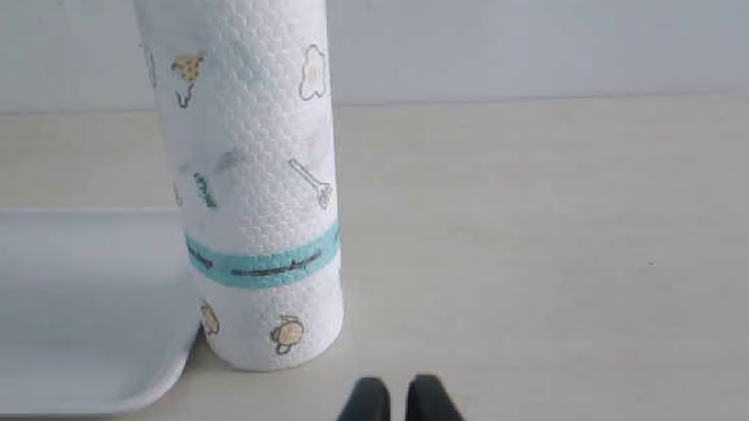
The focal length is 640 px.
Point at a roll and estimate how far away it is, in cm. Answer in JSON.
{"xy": [249, 161], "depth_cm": 29.6}
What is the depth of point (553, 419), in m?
0.34
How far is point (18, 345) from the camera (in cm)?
39.1
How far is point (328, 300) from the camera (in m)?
0.37
